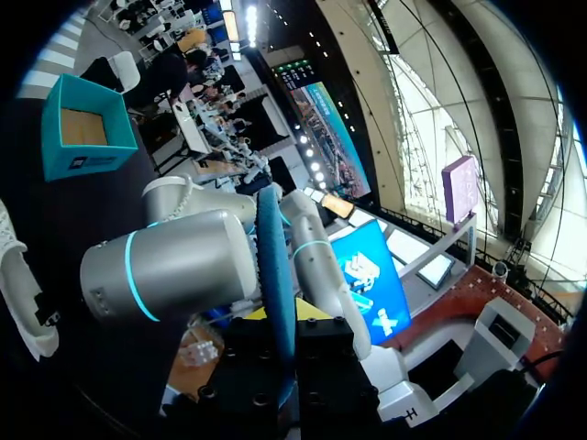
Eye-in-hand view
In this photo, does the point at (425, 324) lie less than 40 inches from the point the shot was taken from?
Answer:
Nope
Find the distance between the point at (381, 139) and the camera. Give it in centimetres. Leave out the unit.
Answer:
496.0
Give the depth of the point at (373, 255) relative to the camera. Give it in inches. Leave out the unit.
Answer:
52.3
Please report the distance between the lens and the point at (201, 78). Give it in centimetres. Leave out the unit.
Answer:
461.2
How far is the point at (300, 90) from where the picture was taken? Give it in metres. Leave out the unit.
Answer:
5.365
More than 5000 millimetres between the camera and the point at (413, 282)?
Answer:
Nope
